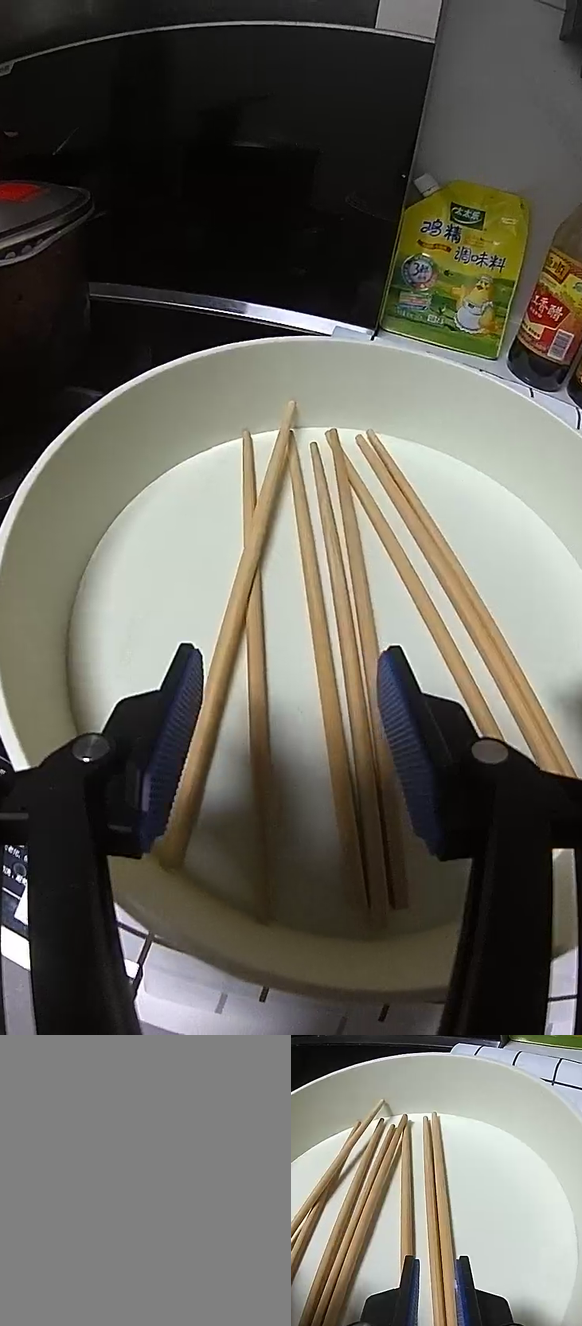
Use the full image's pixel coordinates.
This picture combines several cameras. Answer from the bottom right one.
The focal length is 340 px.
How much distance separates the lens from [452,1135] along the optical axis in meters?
0.28

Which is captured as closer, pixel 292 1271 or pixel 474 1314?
pixel 474 1314

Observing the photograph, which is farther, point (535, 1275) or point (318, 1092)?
point (318, 1092)

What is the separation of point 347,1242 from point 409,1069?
0.508ft

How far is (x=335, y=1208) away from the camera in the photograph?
0.815 ft

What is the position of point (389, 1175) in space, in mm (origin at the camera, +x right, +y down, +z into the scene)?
(-37, -4, 261)

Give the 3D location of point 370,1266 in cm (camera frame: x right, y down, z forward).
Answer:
(-4.3, 5.5, 21.0)

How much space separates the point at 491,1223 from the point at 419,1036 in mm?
369

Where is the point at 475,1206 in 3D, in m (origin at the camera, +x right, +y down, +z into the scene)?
(0.026, 0.017, 0.228)

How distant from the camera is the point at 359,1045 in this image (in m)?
0.55

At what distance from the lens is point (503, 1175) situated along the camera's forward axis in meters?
0.24

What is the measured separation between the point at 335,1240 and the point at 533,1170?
0.485ft

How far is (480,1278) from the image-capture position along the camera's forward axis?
0.19 m

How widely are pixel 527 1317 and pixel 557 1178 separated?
4.01 inches

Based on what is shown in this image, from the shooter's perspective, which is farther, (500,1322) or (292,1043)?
(292,1043)

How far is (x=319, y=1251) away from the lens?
0.23 m

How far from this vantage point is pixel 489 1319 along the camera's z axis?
3.45 inches

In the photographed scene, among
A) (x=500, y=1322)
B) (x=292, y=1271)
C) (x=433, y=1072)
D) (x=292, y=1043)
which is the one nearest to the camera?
(x=500, y=1322)

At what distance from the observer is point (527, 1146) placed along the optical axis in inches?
9.93

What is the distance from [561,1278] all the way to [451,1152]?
131mm

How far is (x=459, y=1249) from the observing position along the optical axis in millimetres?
207

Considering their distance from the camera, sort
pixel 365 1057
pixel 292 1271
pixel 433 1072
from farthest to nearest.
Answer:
pixel 365 1057 → pixel 433 1072 → pixel 292 1271

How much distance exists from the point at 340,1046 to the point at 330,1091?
1.077 ft
